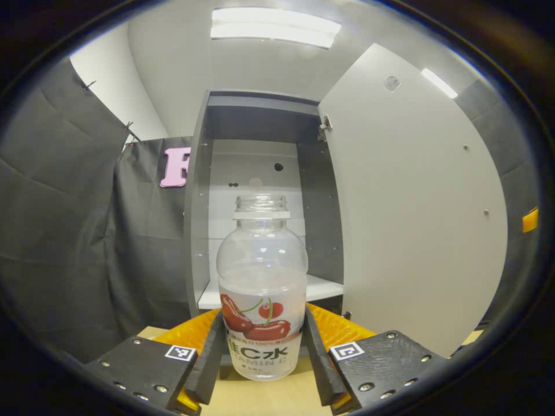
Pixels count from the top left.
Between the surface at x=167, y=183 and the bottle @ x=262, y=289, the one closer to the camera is the bottle @ x=262, y=289.
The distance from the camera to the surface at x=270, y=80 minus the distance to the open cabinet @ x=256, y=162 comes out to 1110 mm.
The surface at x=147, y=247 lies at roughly 793 mm from the camera.
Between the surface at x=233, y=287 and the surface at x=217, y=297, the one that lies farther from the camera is the surface at x=217, y=297.
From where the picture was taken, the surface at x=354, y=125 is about 379 mm away.
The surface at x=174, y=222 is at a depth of 922 mm.
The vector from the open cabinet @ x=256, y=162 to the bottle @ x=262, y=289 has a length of 690 mm.
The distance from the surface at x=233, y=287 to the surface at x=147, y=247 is 983 mm.
